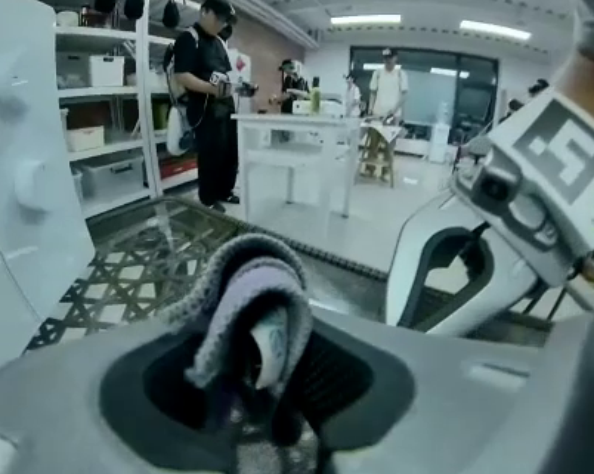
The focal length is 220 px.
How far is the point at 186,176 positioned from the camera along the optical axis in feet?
6.602

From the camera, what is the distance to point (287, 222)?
1.781m

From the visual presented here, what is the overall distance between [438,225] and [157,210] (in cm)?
37.0

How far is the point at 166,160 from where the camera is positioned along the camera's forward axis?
189.2cm

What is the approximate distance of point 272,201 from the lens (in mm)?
2094

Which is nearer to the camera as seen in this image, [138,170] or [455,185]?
[455,185]

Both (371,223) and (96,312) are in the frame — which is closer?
(96,312)

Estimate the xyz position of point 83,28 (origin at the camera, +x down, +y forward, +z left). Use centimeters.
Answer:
(-126.8, 59.9, 128.8)

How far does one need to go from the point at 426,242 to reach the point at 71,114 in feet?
7.722

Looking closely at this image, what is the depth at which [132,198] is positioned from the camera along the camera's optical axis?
147.3 centimetres

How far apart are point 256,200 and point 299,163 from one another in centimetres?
106.5

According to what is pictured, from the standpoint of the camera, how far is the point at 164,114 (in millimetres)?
1580

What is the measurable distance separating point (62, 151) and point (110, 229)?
0.575 ft

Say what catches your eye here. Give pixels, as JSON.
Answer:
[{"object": "folded cloth", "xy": [250, 307]}]

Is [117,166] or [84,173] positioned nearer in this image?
[84,173]

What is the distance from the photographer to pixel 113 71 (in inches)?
36.27

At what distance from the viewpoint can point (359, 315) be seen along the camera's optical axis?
19.8cm

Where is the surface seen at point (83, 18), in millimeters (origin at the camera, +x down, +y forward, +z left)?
(-1425, 597, 1372)
